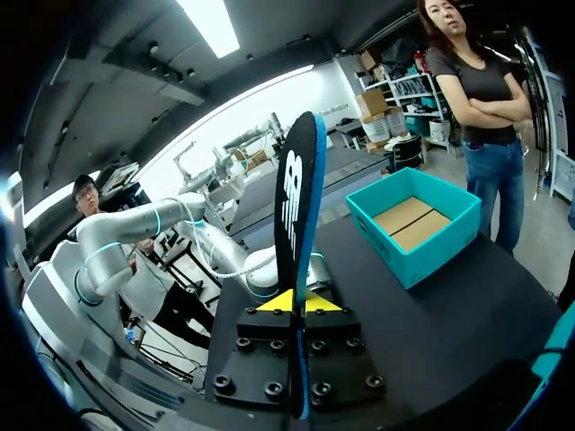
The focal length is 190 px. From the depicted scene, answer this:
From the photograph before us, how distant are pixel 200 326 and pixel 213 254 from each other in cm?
172.1

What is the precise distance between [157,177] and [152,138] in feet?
3.70

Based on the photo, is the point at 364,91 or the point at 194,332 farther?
the point at 364,91

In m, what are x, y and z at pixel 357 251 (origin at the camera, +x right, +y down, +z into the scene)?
(0.195, 0.105, 0.621)

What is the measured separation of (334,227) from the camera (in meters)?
0.80

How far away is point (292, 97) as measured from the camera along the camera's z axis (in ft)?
12.51

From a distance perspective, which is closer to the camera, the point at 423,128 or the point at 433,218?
the point at 433,218

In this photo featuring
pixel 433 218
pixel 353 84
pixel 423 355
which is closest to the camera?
pixel 423 355

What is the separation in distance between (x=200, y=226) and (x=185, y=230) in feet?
0.24

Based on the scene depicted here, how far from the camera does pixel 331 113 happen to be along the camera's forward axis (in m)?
4.04

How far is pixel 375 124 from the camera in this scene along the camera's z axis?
2.23 meters

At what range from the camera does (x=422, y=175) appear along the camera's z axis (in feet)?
1.86

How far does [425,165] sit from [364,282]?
2796 millimetres

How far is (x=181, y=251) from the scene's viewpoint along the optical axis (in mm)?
1601

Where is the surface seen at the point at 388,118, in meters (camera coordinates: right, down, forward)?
(1.268, -1.479, 2.203)

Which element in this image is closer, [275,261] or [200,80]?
[275,261]

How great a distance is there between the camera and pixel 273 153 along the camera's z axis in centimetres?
425.5

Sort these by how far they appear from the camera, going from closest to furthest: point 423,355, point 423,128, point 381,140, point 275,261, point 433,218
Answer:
point 423,355, point 275,261, point 433,218, point 381,140, point 423,128

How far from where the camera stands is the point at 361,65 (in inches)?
132.46

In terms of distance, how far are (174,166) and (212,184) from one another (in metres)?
1.31

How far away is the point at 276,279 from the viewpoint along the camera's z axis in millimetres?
447

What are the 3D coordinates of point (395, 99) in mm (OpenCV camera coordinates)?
(1964, -2507, 2918)

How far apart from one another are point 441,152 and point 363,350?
3.66 metres
